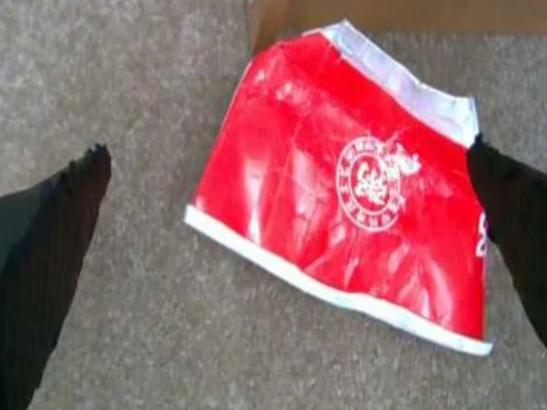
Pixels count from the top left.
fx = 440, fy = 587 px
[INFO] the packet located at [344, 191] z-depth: 22.5 centimeters
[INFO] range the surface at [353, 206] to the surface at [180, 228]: 8.9 centimeters
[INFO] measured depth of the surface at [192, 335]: 21.8 centimeters
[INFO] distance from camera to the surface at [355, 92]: 22.0 centimeters
